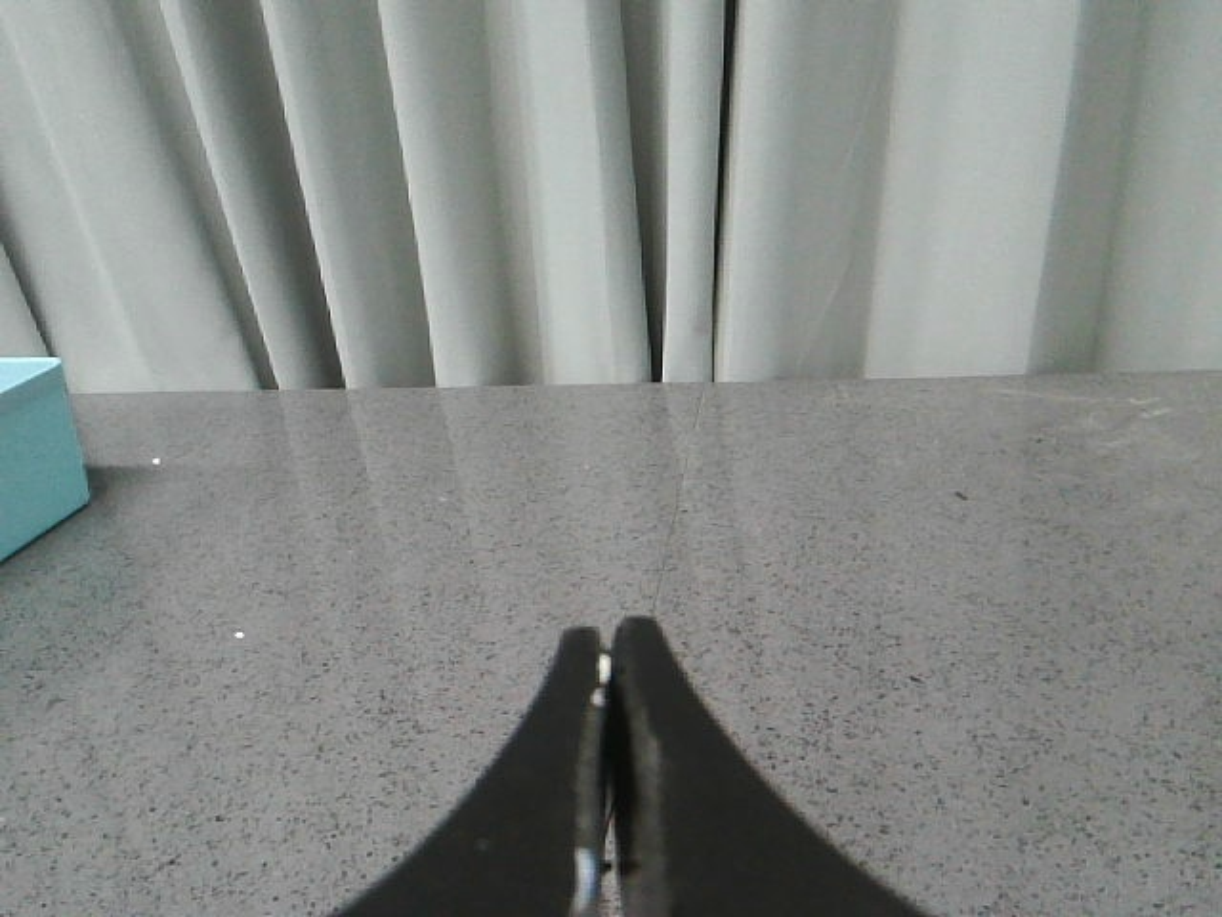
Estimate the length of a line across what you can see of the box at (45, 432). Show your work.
Real size ≈ 11.4 cm
Opposite edges: (45, 358), (45, 533)
Size in pixels = 533 − 358 = 175 px
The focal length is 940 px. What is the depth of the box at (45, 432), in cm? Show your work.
Depth = focal length × real size ÷ size in pixels = 940 × 11.4 ÷ 175 = 61.2 cm
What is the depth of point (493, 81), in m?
0.710
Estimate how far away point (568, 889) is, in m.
0.063
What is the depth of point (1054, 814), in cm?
34.6
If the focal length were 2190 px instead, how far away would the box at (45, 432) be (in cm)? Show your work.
Depth = focal length × real size ÷ size in pixels = 2190 × 11.4 ÷ 175 = 142.7 cm
